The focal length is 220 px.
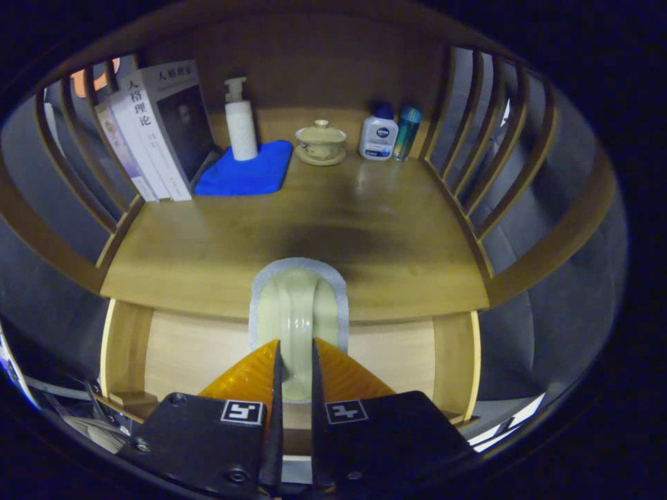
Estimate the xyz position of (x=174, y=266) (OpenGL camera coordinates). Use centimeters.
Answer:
(-19.5, -2.3, -22.6)

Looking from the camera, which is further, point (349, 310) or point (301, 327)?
point (349, 310)

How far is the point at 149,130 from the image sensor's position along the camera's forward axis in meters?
0.16

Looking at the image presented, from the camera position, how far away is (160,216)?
10.66 inches

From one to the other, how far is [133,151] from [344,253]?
34.0cm

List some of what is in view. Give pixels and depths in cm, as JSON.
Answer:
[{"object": "pale drawer handle", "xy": [298, 312], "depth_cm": 13.6}, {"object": "worktop", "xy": [390, 229], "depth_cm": 29.3}, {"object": "blue cloth", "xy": [248, 173], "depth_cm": 31.8}]

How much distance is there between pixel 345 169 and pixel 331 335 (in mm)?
325

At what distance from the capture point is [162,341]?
0.835ft

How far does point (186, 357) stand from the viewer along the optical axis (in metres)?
0.25

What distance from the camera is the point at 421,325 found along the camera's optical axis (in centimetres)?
32.5

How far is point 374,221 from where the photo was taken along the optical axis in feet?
0.98

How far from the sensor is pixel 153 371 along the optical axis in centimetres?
21.5

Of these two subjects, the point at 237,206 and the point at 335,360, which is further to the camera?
the point at 237,206

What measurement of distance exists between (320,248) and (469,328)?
0.24 metres

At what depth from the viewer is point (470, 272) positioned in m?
0.26

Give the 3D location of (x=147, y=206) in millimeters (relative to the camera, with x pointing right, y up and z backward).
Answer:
(-316, 91, -280)

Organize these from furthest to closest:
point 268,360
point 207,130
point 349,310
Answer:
point 207,130 > point 349,310 > point 268,360

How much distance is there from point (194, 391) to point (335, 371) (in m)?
0.30
